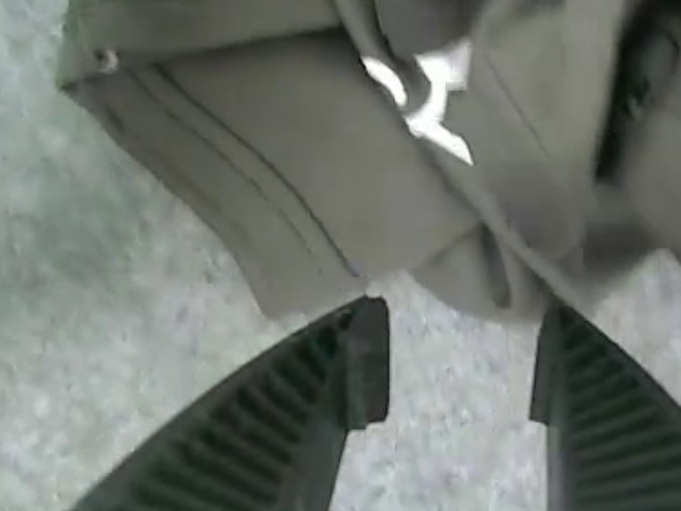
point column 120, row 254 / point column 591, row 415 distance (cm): 16
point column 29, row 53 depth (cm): 21
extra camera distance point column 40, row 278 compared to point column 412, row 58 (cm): 6
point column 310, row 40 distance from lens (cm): 19
